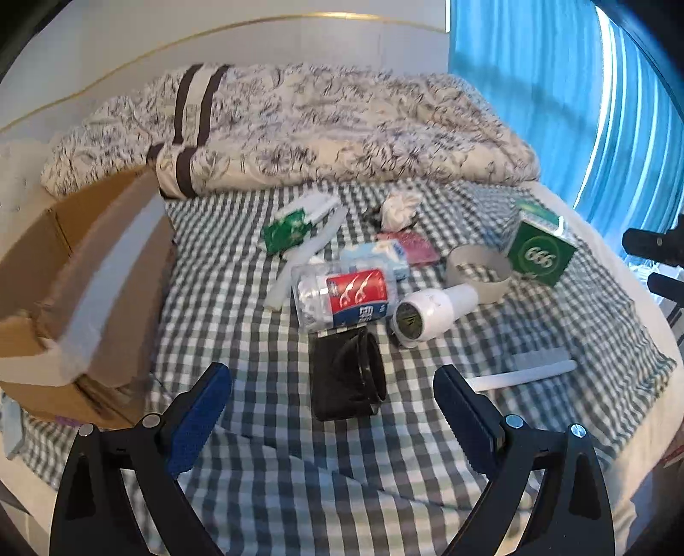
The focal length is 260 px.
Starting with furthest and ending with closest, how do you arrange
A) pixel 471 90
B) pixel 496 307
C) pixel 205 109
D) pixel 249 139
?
1. pixel 471 90
2. pixel 205 109
3. pixel 249 139
4. pixel 496 307

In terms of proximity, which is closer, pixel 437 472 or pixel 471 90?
pixel 437 472

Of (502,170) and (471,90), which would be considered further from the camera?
(471,90)

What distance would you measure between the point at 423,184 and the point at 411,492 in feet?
1.540

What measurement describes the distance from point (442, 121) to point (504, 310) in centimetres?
53.1

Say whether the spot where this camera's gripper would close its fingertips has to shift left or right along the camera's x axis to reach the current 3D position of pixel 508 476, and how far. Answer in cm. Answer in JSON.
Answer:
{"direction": "right", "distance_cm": 4.3}

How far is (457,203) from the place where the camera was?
1.375 feet

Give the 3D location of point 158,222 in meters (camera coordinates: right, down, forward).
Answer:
(-0.210, -0.085, 0.260)

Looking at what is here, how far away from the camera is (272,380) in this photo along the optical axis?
0.686 feet

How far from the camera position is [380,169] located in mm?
471

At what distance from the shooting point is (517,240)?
26.2cm

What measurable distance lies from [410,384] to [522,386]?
0.114m

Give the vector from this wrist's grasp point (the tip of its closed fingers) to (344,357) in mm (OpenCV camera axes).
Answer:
(9, 11, 54)

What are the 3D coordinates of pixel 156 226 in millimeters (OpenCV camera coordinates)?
(-206, -77, 253)

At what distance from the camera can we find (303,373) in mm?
213

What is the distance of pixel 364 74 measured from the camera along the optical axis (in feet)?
1.940

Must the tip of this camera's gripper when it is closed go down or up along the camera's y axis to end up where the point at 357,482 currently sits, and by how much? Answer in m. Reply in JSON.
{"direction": "down", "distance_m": 0.092}

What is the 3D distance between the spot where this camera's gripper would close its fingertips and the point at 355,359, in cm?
5.4

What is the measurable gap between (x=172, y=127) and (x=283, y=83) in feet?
1.174

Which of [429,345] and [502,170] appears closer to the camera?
[429,345]

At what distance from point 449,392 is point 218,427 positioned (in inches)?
6.85

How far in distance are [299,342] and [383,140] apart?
433mm

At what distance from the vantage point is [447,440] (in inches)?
6.43

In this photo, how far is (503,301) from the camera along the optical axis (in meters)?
0.257

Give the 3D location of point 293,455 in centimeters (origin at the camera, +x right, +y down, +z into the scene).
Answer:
(-2.8, 11.8, 16.4)

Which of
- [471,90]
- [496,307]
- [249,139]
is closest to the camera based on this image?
[496,307]

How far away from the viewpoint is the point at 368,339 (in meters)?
0.187
